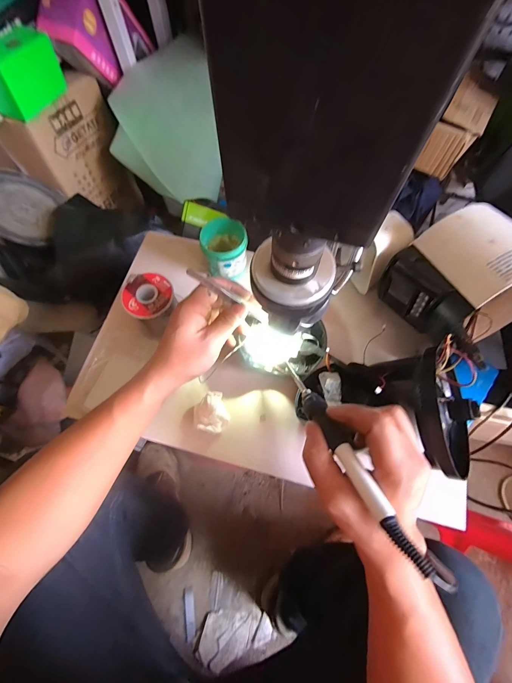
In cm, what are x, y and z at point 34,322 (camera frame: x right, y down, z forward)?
(-51.8, -4.5, 70.7)

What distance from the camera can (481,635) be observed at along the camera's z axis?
0.29 metres

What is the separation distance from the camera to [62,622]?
1.139 feet

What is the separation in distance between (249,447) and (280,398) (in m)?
0.07

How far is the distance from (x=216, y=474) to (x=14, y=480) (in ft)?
1.79

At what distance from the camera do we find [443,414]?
303 mm

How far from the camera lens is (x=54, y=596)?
0.34 metres

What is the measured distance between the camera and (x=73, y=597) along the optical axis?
35.3cm

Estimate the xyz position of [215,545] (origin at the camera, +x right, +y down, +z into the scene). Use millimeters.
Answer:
(-97, 487, 723)

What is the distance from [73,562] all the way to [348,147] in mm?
478

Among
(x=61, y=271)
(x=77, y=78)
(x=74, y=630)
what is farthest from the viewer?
(x=77, y=78)

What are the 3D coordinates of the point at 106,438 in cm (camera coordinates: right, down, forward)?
(-15.0, 9.7, 30.4)

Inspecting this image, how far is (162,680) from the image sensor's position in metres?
0.37

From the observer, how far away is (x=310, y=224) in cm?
12.8

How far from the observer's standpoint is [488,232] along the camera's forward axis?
0.30 metres

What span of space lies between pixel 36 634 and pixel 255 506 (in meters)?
0.49

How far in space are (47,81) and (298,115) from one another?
861 millimetres

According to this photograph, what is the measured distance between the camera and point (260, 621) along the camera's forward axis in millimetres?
658

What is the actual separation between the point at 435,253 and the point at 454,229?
31mm

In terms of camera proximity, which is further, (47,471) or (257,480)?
(257,480)

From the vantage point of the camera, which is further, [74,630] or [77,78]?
[77,78]

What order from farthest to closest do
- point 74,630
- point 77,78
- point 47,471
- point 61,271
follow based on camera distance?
point 77,78 > point 61,271 > point 74,630 > point 47,471
